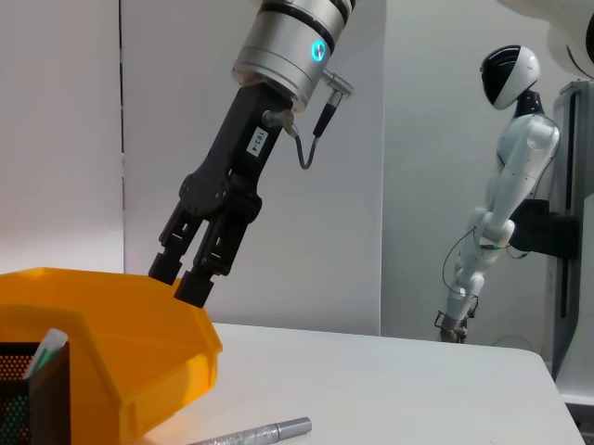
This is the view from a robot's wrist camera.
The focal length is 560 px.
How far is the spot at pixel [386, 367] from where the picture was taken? 25.2 in
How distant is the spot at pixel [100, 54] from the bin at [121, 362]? 19.0 in
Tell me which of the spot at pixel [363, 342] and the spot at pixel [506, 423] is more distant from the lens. The spot at pixel [363, 342]
